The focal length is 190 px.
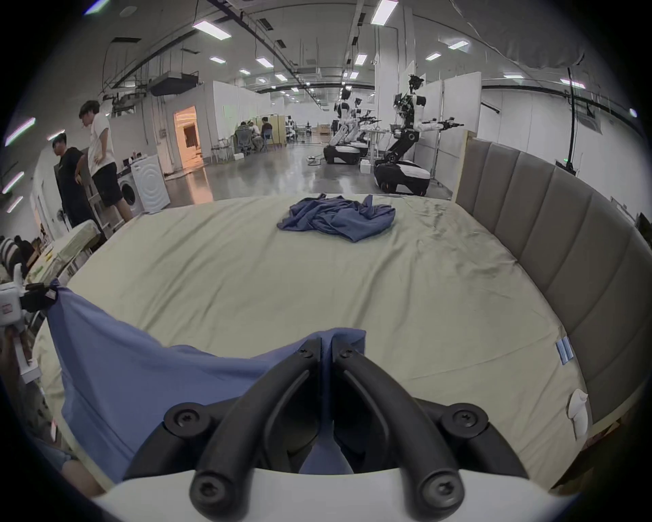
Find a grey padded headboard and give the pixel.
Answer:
(550,225)

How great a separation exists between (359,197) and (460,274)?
1.635 feet

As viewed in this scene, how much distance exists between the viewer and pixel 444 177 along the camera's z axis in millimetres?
2435

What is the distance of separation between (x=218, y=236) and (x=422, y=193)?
7.730ft

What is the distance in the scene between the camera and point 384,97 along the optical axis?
404.2cm

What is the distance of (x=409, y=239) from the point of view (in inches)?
21.17

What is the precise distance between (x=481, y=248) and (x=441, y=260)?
205 millimetres

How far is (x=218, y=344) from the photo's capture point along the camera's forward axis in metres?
0.28

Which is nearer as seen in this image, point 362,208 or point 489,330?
point 489,330

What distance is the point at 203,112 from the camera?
4519 millimetres

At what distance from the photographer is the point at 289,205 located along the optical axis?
73.4 cm

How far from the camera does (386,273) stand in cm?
42.7

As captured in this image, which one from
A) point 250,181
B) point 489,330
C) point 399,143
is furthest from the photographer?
point 250,181

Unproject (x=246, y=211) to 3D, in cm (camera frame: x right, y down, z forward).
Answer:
(-31.7, -19.8, 70.9)

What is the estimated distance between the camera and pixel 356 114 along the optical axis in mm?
3339

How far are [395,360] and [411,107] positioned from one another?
8.076 ft

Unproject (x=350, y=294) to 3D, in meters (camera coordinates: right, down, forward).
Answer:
(0.049, 0.065, 0.381)

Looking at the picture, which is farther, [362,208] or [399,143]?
[399,143]
